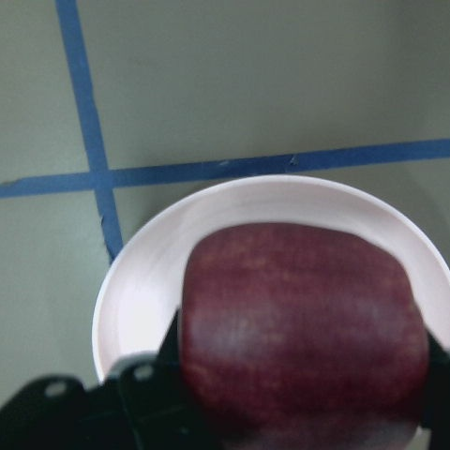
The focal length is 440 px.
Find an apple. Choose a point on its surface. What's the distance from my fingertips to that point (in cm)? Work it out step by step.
Where the fingertips would meet: pixel (293, 329), depth ≈ 15.9 cm
Apple: pixel (305, 347), depth ≈ 11.4 cm
Forward = object depth − fingertip depth = 11.4 − 15.9 = -4.5 cm
Right of the fingertips ≈ 0.0 cm
Down from the fingertips ≈ -0.6 cm
Total distance = √(forward² + right² + down²) = √((-4.5)² + 0.0² + (-0.6)²) = 4.5 cm
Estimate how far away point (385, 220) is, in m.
0.219
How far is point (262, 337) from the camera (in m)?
0.115
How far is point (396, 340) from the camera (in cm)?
11.6
